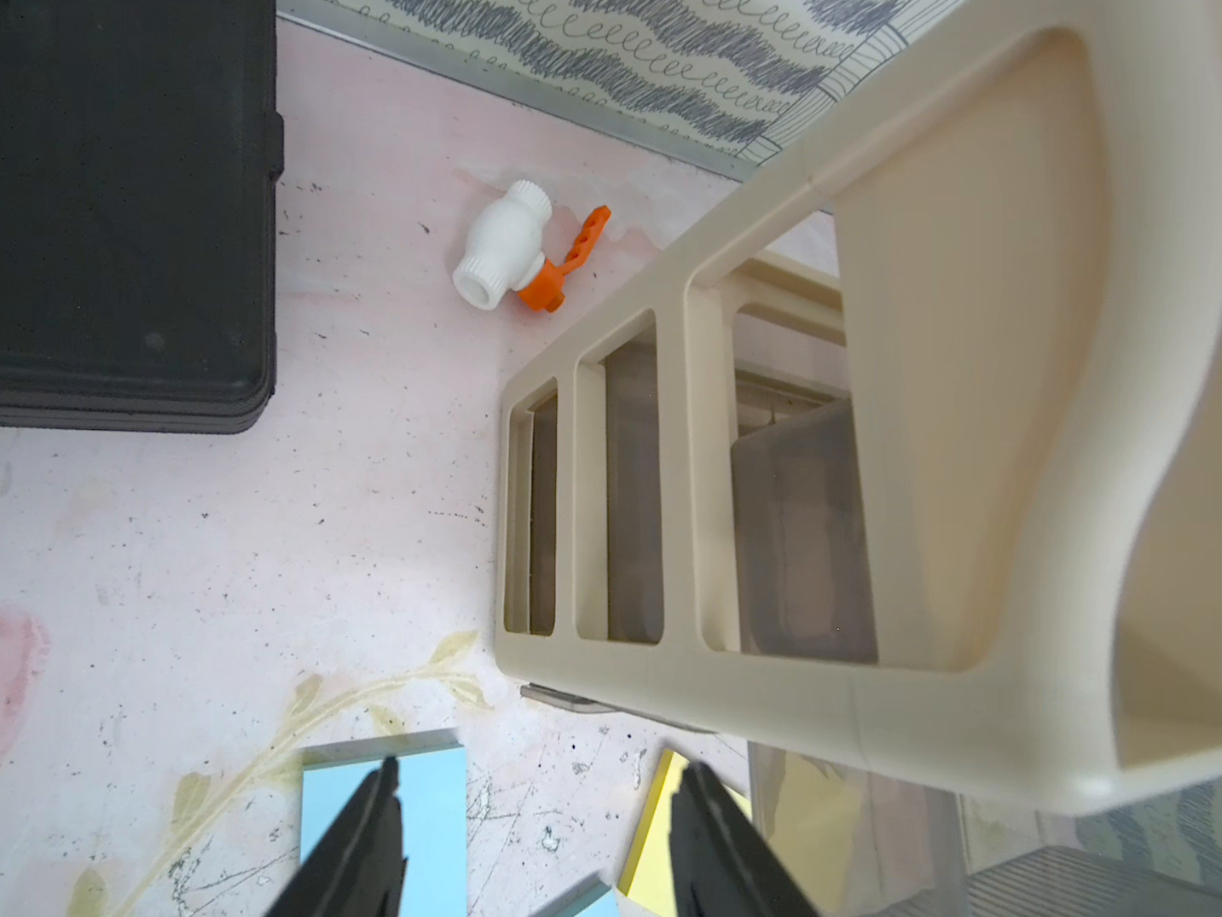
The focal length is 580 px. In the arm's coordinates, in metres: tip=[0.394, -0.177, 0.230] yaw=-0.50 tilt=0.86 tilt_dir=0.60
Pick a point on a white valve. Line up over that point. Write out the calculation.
White valve: at (501, 263)
Going straight down, the gripper lands at: (335, 700)
Error right in the picture ~ 0.065 m
Error up in the picture ~ 0.220 m
Picture right, in the arm's axes = (cos(yaw), sin(yaw)) = (cos(-0.50), sin(-0.50)) = (0.878, -0.479)
Picture up, in the arm's axes = (-sin(yaw), cos(yaw)) = (0.479, 0.878)
Move = error right * picture right + error up * picture up = 0.065 * (0.878, -0.479) + 0.220 * (0.479, 0.878) = (0.162, 0.162) m
New position = tip + move = (0.394, -0.177) + (0.162, 0.162) = (0.556, -0.015) m
Length of the move = sqrt(0.162**2 + 0.162**2) = 0.229 m
Lined up before moving (within 0.02 m)? 0.229 >= 0.02, so no
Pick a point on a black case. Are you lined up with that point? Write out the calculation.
Black case: at (7, 149)
Going straight down, the gripper lands at: (335, 700)
Error right in the picture ~ -0.137 m
Error up in the picture ~ 0.180 m
Picture right, in the arm's axes = (cos(yaw), sin(yaw)) = (cos(-0.50), sin(-0.50)) = (0.878, -0.479)
Picture up, in the arm's axes = (-sin(yaw), cos(yaw)) = (0.479, 0.878)
Move = error right * picture right + error up * picture up = -0.137 * (0.878, -0.479) + 0.180 * (0.479, 0.878) = (-0.034, 0.224) m
New position = tip + move = (0.394, -0.177) + (-0.034, 0.224) = (0.360, 0.047) m
Length of the move = sqrt((-0.034)**2 + 0.224**2) = 0.227 m
Lined up (within 0.02 m)? 0.227 >= 0.02, so no
